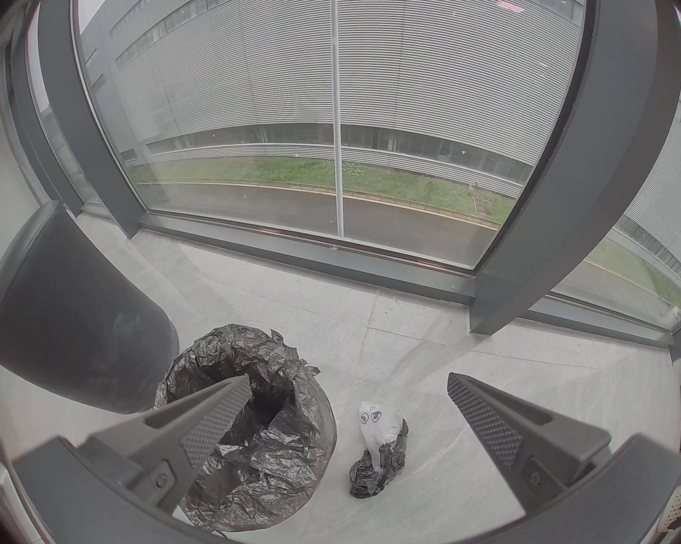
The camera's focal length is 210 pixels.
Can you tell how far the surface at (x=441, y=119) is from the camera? approx. 11.7 in
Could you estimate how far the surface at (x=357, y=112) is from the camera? approx. 13.2 in
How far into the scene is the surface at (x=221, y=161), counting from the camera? approx. 20.1 in
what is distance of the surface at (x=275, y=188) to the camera approx. 21.2 in
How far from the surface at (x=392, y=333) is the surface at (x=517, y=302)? approx. 11.4 in
